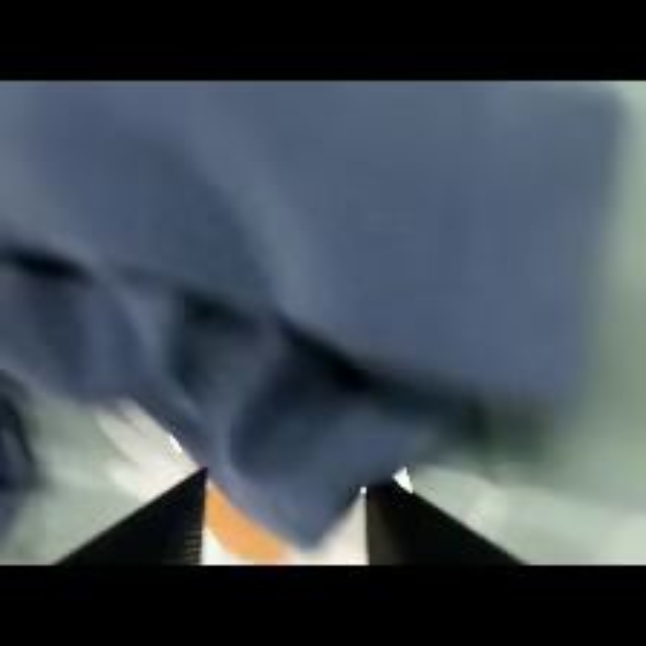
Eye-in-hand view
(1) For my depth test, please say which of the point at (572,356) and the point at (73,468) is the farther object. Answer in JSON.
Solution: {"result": "point at (73,468)"}
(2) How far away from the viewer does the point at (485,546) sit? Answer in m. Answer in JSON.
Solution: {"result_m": 0.139}
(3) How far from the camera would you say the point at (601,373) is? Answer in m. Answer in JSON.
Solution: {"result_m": 0.125}
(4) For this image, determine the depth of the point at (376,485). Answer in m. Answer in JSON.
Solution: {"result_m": 0.174}
